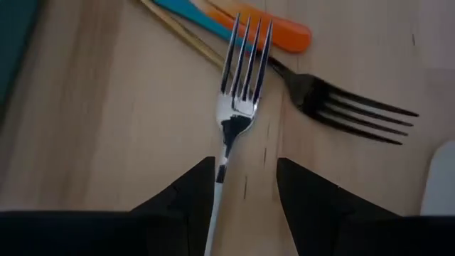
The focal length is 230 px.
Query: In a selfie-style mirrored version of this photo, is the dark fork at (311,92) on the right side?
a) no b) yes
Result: a
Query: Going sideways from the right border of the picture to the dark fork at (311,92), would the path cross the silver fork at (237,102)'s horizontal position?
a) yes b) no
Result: b
